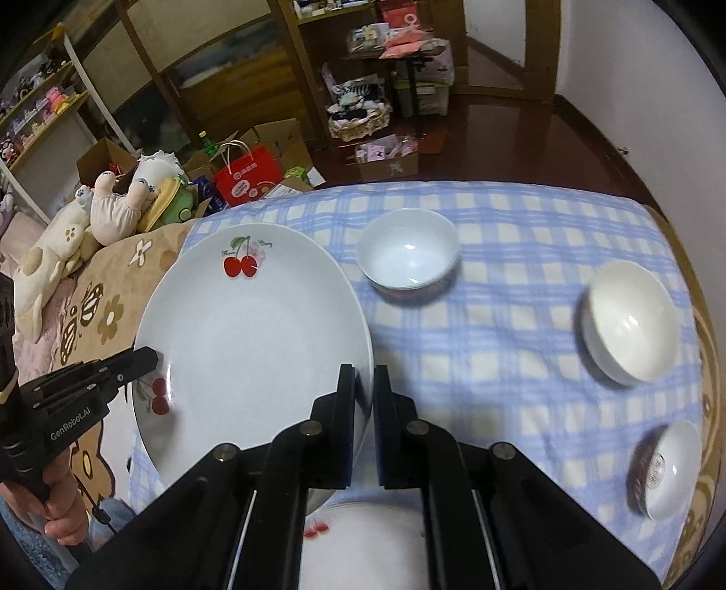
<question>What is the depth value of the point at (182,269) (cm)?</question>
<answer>From the viewpoint of this photo, the point at (182,269) is 17.4cm away.</answer>
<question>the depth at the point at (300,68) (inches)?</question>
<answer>From where the picture was taken, the point at (300,68) is about 33.7in away.</answer>
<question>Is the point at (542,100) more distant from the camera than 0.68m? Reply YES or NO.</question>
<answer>YES</answer>
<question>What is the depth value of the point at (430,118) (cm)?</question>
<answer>The distance between the lens and the point at (430,118) is 122.9cm.</answer>
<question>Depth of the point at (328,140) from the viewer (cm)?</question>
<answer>Along the camera's viewing axis, the point at (328,140) is 117.0cm out.</answer>
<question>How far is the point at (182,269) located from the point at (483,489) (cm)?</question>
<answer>The actual distance between the point at (182,269) and the point at (483,489) is close to 21.6cm.</answer>
